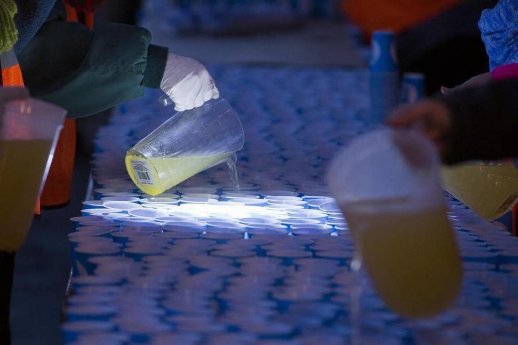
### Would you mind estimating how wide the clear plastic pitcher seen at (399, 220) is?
12 centimeters

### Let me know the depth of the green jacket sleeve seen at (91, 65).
198 centimeters

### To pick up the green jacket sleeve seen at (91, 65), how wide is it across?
15 centimeters

